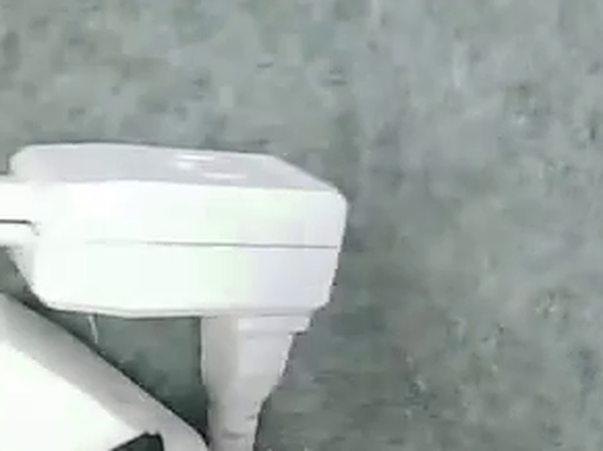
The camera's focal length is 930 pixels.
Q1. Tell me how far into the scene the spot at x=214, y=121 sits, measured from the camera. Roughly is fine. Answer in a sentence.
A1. From the lens, the spot at x=214, y=121 is about 17 centimetres away.

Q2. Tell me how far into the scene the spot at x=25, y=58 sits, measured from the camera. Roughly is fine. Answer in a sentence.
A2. From the lens, the spot at x=25, y=58 is about 15 centimetres away.

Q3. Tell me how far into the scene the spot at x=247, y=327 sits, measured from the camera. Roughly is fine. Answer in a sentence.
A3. From the lens, the spot at x=247, y=327 is about 15 centimetres away.

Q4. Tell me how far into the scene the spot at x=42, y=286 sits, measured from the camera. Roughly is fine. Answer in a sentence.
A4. From the lens, the spot at x=42, y=286 is about 13 centimetres away.

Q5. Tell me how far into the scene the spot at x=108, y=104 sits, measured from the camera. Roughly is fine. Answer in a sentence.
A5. From the lens, the spot at x=108, y=104 is about 16 centimetres away.

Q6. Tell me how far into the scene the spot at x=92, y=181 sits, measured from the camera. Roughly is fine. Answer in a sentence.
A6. From the lens, the spot at x=92, y=181 is about 14 centimetres away.

